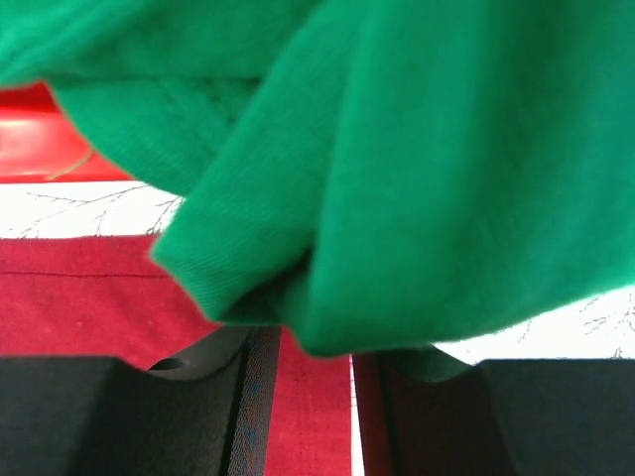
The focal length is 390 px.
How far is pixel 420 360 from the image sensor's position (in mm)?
78

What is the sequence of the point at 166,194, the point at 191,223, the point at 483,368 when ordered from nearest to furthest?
the point at 483,368, the point at 191,223, the point at 166,194

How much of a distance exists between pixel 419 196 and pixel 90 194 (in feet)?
0.448

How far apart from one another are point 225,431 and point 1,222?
0.149 m

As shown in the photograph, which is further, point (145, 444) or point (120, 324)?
point (120, 324)

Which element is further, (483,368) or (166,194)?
(166,194)

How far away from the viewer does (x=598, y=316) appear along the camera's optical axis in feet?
0.551

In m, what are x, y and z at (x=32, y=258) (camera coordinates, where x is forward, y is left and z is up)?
(0.157, 0.116, -0.006)

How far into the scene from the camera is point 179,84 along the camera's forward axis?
0.062m

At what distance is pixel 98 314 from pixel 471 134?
0.164m

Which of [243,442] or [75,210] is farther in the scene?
[75,210]

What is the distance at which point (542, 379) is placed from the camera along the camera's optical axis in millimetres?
33

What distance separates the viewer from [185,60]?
61 millimetres

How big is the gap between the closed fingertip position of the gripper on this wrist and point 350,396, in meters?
0.062

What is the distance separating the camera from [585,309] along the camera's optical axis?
0.167 m

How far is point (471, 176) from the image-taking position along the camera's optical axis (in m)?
0.063

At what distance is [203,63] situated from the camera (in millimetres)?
61

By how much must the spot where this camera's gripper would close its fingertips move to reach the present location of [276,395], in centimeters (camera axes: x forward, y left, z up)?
(2.9, 1.8, -5.1)

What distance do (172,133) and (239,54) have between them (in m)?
0.016

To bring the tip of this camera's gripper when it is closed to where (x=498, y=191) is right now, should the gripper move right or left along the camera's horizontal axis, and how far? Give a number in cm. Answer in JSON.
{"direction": "right", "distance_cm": 3.2}

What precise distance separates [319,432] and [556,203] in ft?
0.516

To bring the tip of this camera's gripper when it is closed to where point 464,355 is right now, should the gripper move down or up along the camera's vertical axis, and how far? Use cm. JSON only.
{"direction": "down", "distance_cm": 3.1}

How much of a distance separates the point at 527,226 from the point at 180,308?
13.8 cm

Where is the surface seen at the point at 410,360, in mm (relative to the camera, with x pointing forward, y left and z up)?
(78, -18, -24)

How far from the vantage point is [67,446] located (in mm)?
30

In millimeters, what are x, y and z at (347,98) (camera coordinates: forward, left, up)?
(58, -4, 21)

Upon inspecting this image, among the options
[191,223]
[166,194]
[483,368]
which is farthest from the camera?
[166,194]
